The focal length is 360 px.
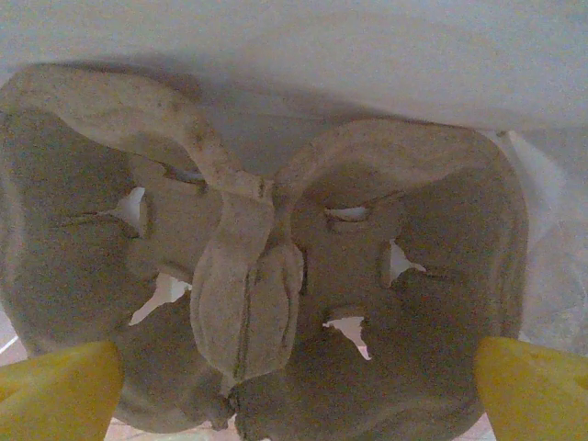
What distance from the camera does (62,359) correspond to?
7.9 centimetres

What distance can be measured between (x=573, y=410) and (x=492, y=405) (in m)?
0.027

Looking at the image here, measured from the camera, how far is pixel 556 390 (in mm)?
66

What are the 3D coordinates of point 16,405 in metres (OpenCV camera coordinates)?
(-0.049, 0.032, 0.062)

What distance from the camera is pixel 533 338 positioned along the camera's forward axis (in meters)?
0.190

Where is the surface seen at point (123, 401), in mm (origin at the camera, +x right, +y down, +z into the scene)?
(-47, 50, 98)

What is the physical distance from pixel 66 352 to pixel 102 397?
0.046 feet

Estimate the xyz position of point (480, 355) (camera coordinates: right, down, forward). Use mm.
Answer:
(48, 35, 92)

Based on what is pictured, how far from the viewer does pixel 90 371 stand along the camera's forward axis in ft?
0.266

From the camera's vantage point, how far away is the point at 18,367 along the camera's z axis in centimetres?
7.6

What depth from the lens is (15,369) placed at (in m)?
0.075

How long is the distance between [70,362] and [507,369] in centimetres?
9.8

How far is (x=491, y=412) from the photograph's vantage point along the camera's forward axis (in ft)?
0.289

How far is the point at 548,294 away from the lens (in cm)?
18.0

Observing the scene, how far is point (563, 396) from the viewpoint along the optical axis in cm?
6.5
